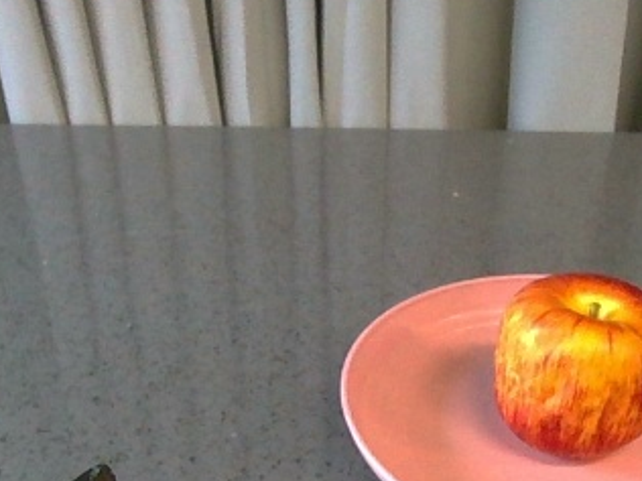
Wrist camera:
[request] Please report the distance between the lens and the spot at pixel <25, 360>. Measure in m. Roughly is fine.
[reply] 0.40 m
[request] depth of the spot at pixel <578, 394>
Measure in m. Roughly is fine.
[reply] 0.28 m
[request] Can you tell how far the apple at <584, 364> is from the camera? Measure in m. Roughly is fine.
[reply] 0.28 m
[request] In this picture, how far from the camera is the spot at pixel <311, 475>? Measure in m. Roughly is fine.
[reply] 0.32 m
